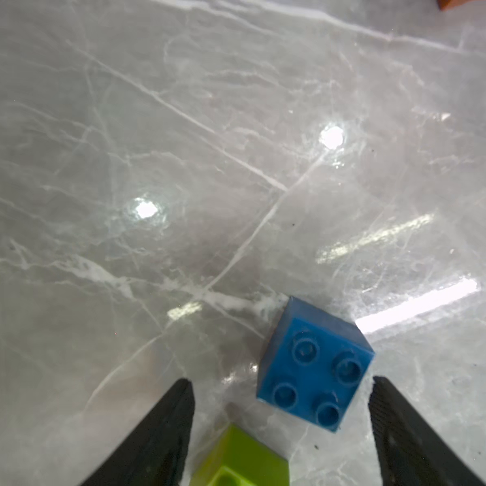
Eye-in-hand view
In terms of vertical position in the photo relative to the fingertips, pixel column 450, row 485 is further down.
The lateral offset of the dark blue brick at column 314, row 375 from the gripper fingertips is 1.0 cm to the right.
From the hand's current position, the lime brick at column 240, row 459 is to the left.
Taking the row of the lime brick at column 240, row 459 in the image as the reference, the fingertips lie above it.
